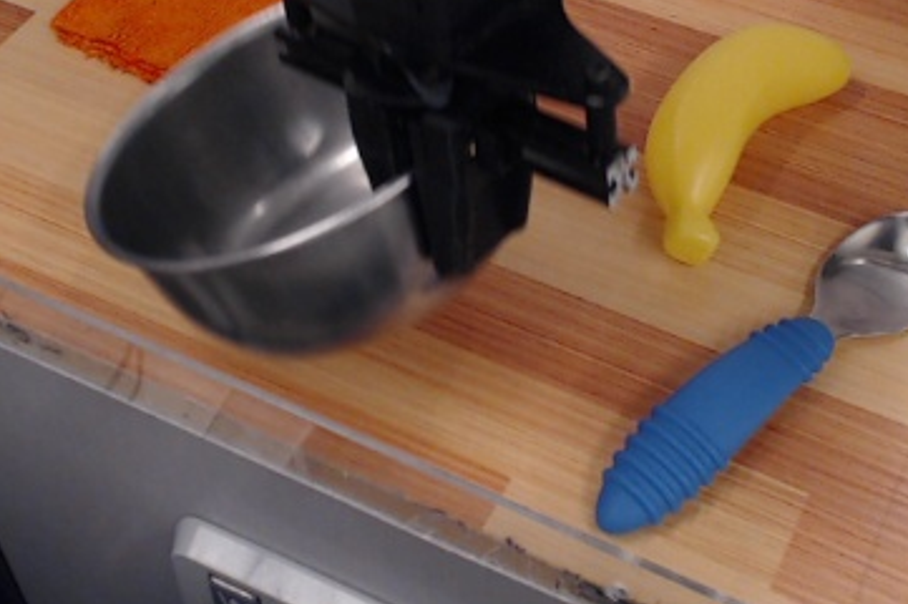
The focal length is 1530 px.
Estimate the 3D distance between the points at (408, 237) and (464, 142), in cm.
4.7
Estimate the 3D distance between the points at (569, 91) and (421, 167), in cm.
6.5
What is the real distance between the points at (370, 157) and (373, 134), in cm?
0.8
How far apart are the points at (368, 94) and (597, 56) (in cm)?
5.7
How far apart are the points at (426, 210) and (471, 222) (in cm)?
2.6
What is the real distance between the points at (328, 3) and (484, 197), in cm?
5.6
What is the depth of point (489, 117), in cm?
33.0
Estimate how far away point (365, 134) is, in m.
0.350
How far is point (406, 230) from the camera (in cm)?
36.4
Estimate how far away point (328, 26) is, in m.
0.366
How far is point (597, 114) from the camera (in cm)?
31.1
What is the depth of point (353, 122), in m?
0.351
